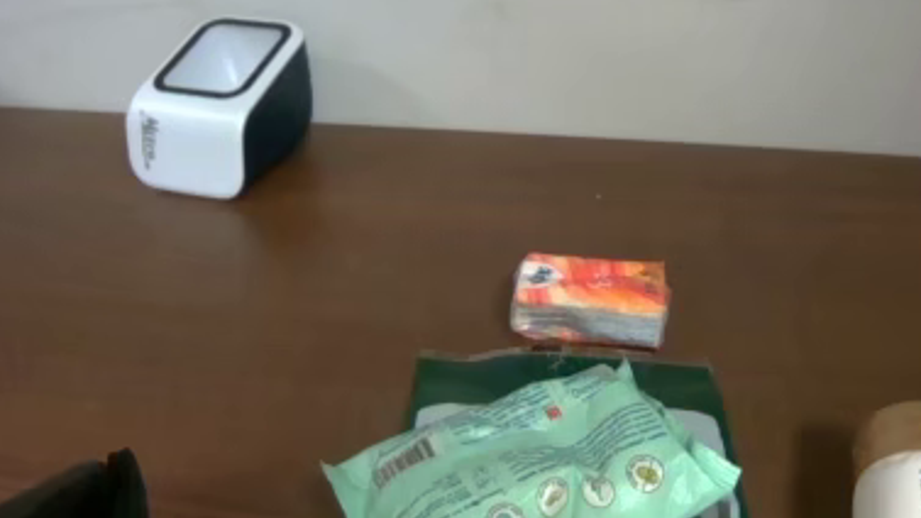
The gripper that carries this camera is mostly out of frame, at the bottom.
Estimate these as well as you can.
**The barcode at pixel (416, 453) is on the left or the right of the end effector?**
Left

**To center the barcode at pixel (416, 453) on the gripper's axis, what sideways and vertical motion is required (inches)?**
1.5 inches left, then 4.7 inches down

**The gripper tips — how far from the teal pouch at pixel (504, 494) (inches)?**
6.7 inches

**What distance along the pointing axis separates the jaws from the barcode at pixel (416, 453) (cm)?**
14.8 centimetres

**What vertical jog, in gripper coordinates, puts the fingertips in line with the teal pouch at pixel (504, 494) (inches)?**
4.5 inches down

